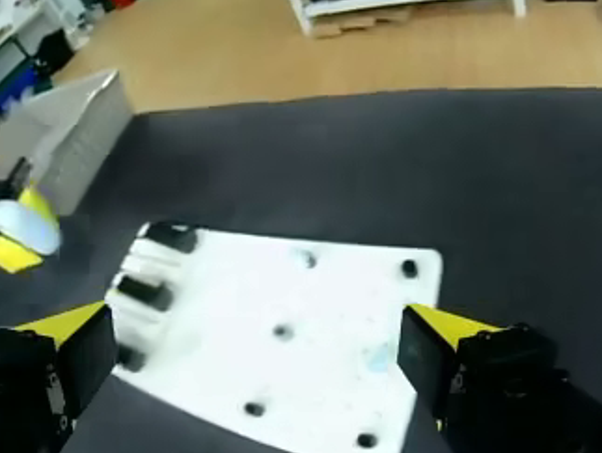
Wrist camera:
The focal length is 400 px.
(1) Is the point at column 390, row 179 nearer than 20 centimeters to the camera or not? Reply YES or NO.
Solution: NO.
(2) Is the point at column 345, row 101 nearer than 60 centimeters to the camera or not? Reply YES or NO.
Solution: YES.
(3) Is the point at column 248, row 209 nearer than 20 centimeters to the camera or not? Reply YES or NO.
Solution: NO.
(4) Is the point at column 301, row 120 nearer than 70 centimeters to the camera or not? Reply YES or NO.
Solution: YES.
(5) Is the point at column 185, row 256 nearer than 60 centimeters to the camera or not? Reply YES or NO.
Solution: YES.
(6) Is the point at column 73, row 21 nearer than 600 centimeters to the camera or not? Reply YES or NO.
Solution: YES.
